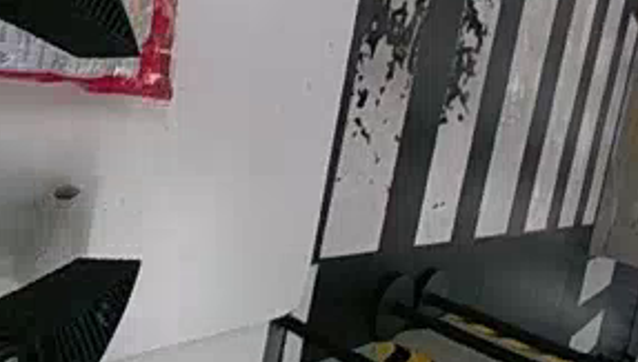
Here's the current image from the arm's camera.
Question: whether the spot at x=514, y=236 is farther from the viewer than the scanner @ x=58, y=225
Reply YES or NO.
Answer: YES

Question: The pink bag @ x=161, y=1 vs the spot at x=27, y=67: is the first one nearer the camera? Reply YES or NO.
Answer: NO

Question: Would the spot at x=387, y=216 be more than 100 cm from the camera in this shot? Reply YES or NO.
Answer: YES

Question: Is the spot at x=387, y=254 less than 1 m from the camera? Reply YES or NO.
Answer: NO

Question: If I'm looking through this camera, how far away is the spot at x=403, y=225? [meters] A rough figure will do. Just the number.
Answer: 2.29

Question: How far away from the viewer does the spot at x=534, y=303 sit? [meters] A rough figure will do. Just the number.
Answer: 4.30

